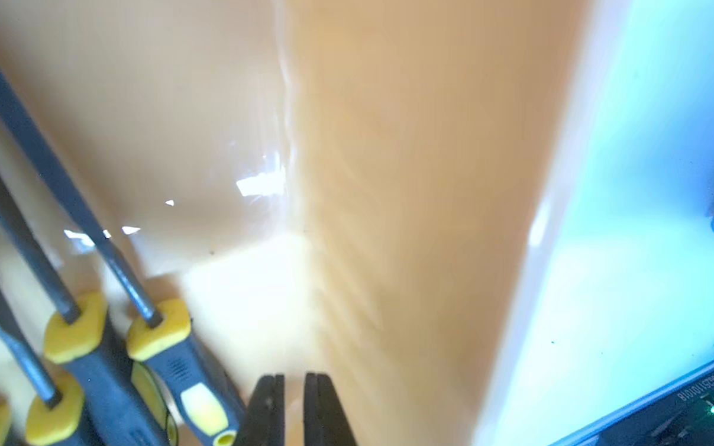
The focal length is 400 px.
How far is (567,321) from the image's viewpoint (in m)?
0.238

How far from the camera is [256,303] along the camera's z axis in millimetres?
127

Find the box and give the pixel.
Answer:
(414, 64)

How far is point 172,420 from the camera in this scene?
12.5 cm

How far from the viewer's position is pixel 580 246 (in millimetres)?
201

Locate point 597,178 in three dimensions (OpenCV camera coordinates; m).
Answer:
(0.095, -0.018, 0.177)

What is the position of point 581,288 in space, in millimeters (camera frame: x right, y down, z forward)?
(110, 29, 224)

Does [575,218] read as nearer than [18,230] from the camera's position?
No

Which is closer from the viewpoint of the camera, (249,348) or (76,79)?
(76,79)

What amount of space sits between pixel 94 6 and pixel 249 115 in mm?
38

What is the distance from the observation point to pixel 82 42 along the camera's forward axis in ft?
0.225

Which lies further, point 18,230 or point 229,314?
point 229,314

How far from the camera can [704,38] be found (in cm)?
16.0

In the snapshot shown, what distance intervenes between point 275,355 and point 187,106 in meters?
0.091

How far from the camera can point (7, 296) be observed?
0.088m

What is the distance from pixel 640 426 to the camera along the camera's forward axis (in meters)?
0.380

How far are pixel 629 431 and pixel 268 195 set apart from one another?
1.284ft

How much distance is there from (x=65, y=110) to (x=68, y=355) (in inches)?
2.10
